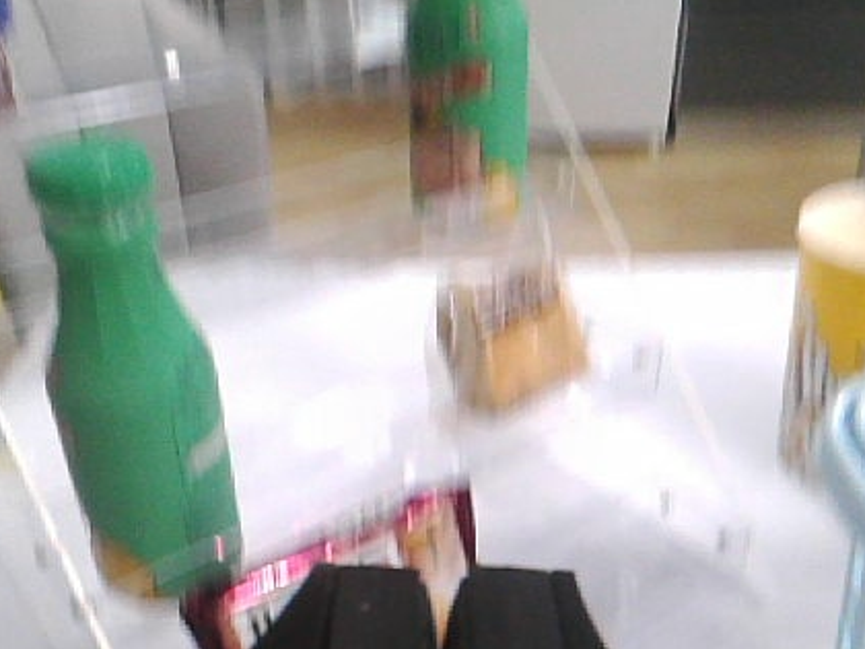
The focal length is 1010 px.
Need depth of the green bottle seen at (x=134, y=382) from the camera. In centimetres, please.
about 38.5cm
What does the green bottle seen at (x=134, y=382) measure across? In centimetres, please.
about 6.1cm
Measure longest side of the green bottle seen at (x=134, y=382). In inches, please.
about 7.4in
